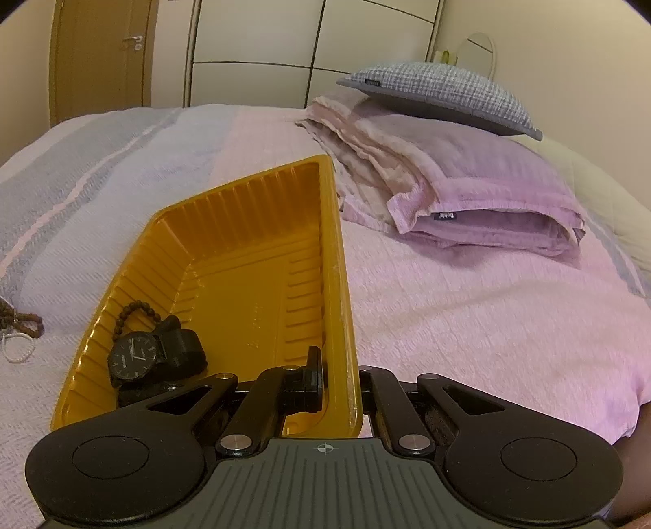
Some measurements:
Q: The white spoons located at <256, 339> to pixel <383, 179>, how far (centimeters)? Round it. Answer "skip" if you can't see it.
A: skip
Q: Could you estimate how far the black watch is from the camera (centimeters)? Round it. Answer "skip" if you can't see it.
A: 17 cm
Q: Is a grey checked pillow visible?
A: yep
